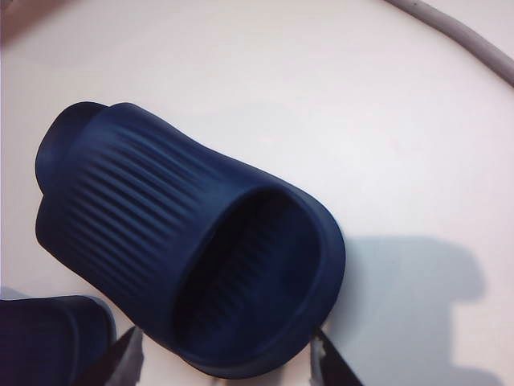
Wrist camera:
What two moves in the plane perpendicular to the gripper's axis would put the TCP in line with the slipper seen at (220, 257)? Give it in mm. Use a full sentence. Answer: The gripper should go 15 millimeters to the left and 49 millimeters down.
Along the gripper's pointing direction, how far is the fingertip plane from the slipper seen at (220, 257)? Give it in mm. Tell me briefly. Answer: Around 84 millimeters to go.
